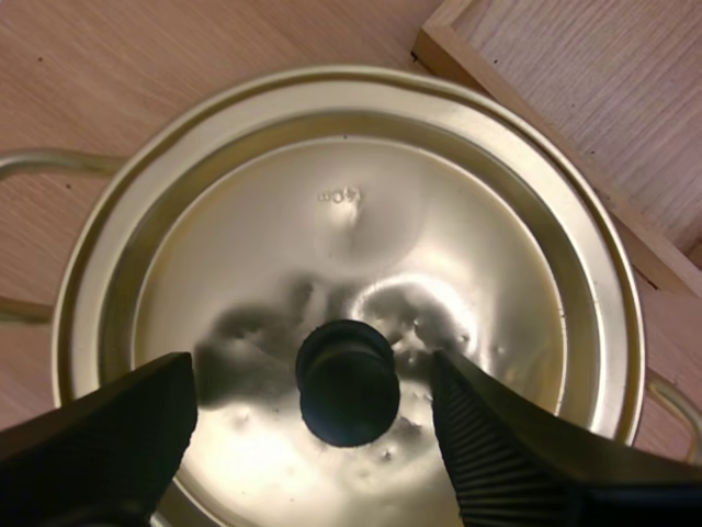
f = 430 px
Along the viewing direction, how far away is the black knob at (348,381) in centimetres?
10.7
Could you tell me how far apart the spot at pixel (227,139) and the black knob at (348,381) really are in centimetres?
7.4
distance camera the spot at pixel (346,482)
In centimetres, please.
13.8
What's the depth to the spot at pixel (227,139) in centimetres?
12.0
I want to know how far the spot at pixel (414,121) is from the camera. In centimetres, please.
12.1
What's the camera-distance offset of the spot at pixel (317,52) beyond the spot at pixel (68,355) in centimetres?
6.8
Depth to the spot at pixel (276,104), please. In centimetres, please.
11.9
